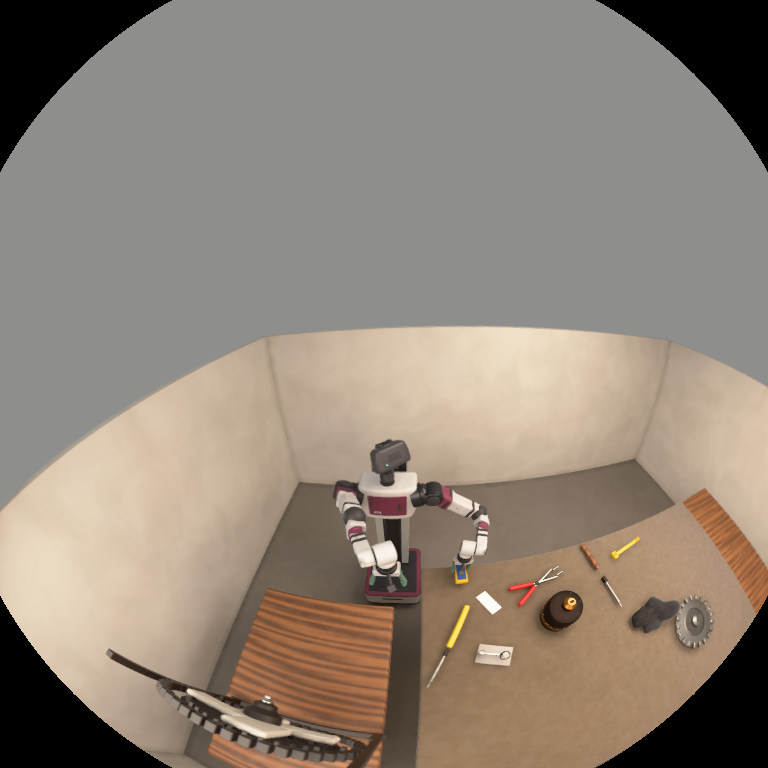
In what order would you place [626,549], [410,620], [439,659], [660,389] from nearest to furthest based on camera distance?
1. [439,659]
2. [626,549]
3. [410,620]
4. [660,389]

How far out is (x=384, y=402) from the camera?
2383mm

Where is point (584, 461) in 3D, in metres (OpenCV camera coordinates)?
(2.448, 0.946, 2.484)

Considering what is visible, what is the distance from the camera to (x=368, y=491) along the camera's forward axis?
1.12 meters

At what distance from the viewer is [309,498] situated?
260.0cm

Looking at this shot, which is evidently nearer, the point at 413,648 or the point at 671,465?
the point at 413,648

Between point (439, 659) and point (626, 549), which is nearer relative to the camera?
point (439, 659)

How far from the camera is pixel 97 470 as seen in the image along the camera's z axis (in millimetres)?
600

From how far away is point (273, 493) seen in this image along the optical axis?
7.329 ft

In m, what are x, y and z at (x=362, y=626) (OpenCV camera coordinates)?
(-0.097, 1.089, 0.831)

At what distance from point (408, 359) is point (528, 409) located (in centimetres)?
128.1

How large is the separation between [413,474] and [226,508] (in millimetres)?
1385

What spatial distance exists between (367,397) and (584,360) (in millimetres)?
2162

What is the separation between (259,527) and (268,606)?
114.5 centimetres

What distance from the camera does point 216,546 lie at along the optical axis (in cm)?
130.9

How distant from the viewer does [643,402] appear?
213.8 cm

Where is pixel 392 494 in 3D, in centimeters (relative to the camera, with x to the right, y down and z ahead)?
(3.8, 49.3, 111.0)

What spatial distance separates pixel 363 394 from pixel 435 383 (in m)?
0.65

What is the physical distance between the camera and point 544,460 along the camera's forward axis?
2.50 m

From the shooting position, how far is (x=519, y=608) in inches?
31.76

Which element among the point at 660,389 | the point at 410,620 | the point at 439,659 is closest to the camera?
the point at 439,659

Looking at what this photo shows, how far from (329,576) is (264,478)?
3.374 feet

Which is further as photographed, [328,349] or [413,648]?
[328,349]
